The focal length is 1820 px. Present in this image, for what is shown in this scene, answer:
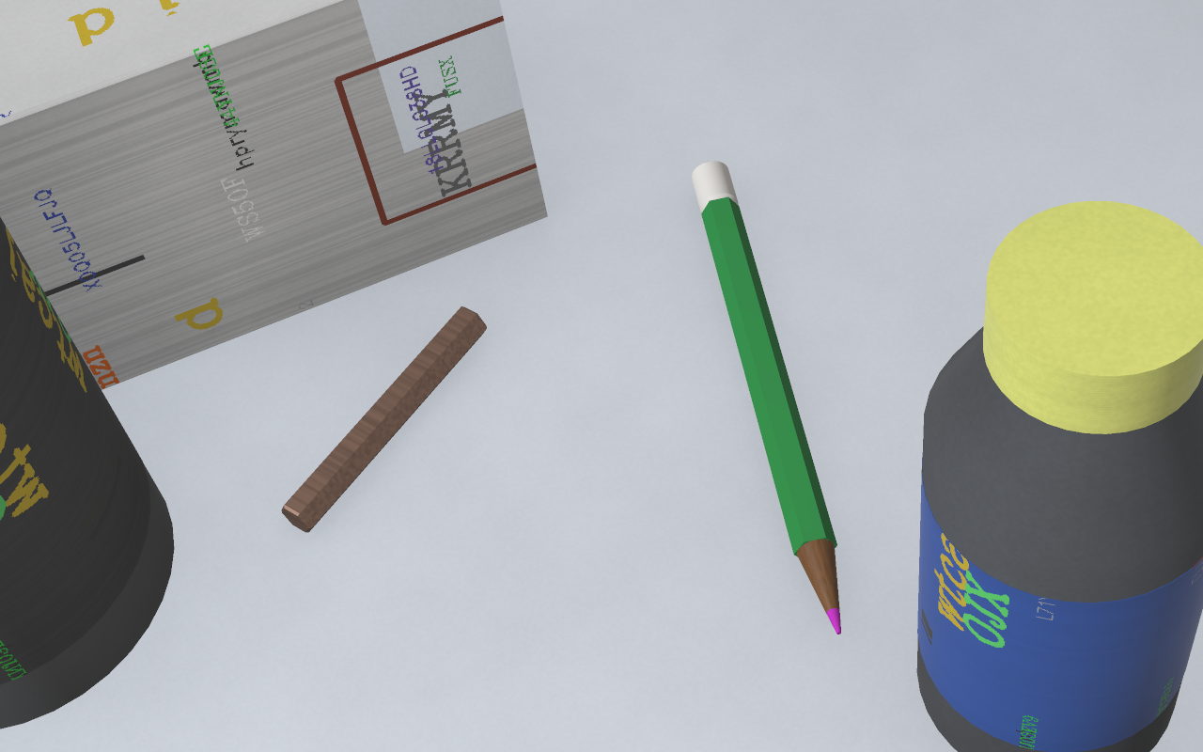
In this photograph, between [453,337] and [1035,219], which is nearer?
[1035,219]

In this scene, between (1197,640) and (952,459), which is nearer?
(952,459)

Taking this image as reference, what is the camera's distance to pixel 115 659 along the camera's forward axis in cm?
35.3

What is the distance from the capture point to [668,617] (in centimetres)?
34.6

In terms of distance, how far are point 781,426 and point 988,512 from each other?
102 millimetres

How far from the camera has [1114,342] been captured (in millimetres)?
236

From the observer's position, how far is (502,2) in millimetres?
455

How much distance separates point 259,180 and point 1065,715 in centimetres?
18.8

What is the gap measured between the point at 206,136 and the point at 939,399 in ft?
0.53

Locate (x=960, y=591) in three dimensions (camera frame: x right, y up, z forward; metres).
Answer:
(0.055, -0.033, 0.280)

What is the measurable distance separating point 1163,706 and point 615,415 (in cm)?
12.5

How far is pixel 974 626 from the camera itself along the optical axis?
283 millimetres

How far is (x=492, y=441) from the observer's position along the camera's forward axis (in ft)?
1.23

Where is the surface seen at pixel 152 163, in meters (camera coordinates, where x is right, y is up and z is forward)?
(-0.087, 0.041, 0.355)

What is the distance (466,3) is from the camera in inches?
14.00

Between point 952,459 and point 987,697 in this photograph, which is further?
point 987,697

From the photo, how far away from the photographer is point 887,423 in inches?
14.39
